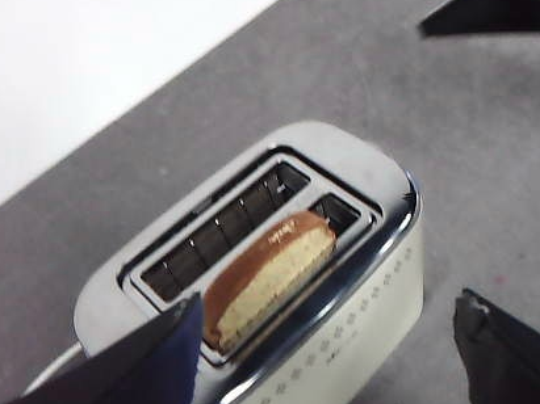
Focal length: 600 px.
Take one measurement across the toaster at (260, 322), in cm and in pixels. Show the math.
Actual span ≈ 22.2 cm
Opposite edges: (151, 224), (349, 402)
Span in the image = √((349 - 151)² + (402 - 224)²) = 266 px
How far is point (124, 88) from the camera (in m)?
0.806
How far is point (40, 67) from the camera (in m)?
0.705
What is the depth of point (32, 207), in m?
0.739
